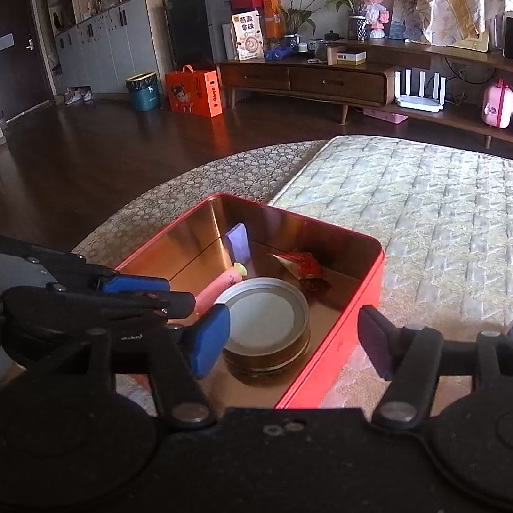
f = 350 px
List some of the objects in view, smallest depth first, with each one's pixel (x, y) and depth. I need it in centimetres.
- round metal tin: [269, 327], 25.4 cm
- red snack packet: [302, 265], 30.5 cm
- purple eraser: [236, 237], 32.4 cm
- red metal box: [192, 251], 34.3 cm
- white wifi router: [435, 104], 157.4 cm
- pink case: [393, 118], 182.5 cm
- orange gift box: [189, 90], 217.6 cm

